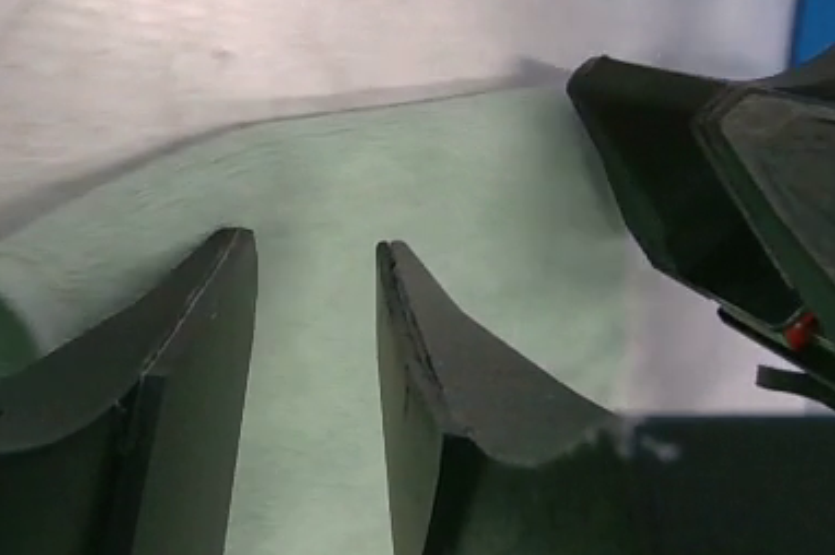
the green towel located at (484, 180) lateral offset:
right 4.4 centimetres
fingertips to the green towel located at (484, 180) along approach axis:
6.5 centimetres
